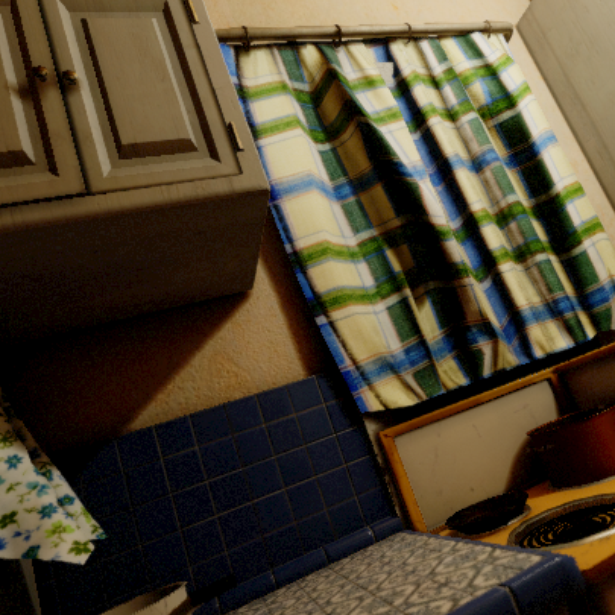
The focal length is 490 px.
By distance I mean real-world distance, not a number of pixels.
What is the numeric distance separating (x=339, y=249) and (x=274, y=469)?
2.09ft

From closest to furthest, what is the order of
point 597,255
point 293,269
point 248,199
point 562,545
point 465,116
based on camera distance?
point 562,545 → point 248,199 → point 293,269 → point 597,255 → point 465,116

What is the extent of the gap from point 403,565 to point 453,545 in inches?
3.9

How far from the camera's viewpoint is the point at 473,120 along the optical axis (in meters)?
1.68

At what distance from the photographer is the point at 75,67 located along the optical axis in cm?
97

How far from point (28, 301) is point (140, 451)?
1.33 ft

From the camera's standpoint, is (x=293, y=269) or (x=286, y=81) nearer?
(x=293, y=269)

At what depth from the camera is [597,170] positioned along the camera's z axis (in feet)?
5.96

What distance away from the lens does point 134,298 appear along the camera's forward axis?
3.95 ft

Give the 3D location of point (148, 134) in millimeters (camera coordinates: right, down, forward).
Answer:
(-282, -313, 941)

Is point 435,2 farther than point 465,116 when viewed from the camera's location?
Yes

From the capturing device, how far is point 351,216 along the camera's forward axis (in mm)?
1519

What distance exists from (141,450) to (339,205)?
887 millimetres

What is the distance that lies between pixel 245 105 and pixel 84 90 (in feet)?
2.15

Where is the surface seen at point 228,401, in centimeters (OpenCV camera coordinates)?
(-19, 24, 126)

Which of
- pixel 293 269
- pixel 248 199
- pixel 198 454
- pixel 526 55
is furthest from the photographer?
pixel 526 55

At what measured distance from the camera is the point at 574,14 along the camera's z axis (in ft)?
5.81

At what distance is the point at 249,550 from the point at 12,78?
1.05m

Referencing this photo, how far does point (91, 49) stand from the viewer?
3.26ft

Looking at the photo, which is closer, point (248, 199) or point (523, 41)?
point (248, 199)

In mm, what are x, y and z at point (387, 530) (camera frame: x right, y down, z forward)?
(205, 557, 1177)

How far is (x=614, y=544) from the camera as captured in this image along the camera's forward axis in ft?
2.20

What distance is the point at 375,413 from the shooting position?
4.26 ft
